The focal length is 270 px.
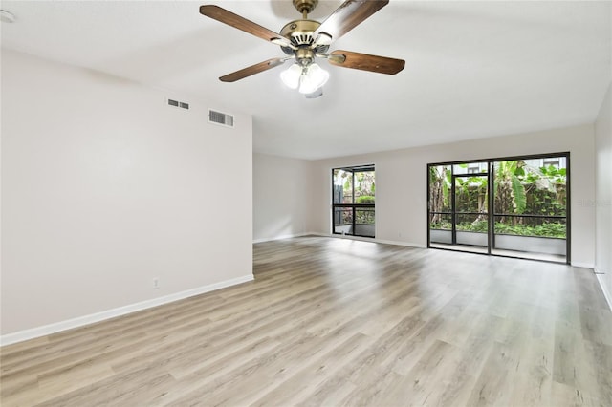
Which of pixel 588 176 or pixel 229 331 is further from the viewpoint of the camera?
pixel 588 176

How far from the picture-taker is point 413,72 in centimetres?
278

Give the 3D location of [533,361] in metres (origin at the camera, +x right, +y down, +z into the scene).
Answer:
(1.77, 1.23, 2.09)

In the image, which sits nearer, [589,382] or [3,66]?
[589,382]

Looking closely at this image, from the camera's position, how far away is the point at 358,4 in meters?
1.38

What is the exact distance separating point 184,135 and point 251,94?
3.31ft

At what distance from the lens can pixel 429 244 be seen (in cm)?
671

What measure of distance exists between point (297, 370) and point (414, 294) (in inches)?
84.2

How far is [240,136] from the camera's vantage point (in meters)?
4.03

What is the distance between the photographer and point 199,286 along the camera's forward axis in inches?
142

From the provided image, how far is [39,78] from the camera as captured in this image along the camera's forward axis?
2500 millimetres

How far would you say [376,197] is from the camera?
303 inches

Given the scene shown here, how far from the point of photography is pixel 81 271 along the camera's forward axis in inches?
107

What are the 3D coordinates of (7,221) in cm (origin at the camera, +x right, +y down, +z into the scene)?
(-261, 15, 235)

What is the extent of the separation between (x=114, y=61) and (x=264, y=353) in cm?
303

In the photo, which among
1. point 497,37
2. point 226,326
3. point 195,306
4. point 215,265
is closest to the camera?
point 497,37

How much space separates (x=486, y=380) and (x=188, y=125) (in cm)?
390

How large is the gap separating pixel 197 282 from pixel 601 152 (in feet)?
19.8

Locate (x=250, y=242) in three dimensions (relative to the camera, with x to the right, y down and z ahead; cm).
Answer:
(-87, 60, 418)

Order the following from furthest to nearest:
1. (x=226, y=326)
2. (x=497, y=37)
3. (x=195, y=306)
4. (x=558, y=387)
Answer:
(x=195, y=306) > (x=226, y=326) > (x=497, y=37) > (x=558, y=387)

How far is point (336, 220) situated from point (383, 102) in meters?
5.70

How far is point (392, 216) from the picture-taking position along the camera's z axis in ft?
24.2
